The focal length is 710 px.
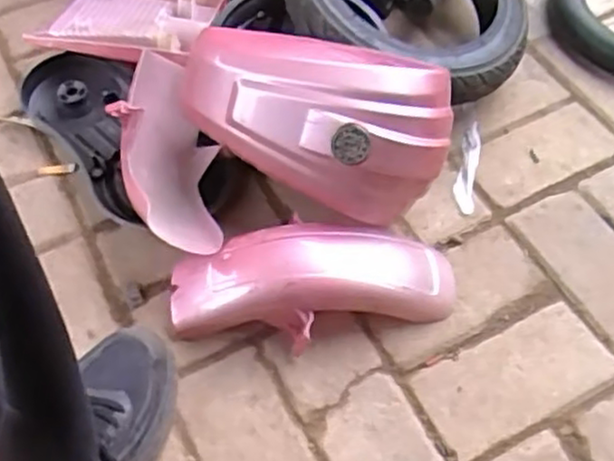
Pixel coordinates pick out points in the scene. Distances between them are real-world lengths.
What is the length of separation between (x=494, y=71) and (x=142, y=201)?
407 millimetres

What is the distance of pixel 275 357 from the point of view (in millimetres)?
669

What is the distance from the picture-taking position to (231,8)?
0.83 metres

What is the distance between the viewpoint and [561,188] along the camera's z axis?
78.1 centimetres

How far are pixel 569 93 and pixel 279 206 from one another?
38.9 cm

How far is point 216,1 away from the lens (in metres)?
0.91

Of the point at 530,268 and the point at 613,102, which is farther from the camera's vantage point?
the point at 613,102

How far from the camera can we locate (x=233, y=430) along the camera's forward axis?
636 mm

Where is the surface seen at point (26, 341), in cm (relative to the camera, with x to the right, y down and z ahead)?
(-15.7, 6.2, 39.8)

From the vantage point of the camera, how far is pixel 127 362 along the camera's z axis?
0.62 metres

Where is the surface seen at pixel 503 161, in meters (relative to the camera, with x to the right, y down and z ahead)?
(0.221, -0.078, 0.798)

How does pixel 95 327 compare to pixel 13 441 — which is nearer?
pixel 13 441

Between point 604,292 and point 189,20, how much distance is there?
1.918 ft

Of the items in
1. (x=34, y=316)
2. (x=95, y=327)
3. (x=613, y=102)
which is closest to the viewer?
(x=34, y=316)

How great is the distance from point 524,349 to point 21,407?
1.509ft

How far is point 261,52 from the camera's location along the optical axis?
67.6 cm

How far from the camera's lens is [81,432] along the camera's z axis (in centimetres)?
43.5

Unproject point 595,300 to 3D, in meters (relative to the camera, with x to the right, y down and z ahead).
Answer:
(0.284, 0.068, 0.703)

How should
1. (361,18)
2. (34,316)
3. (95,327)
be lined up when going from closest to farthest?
(34,316) < (95,327) < (361,18)

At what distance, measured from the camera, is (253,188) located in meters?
0.79

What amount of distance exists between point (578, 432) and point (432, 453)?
132mm

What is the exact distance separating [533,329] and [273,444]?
272mm

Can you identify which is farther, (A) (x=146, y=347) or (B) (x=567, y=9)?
(B) (x=567, y=9)
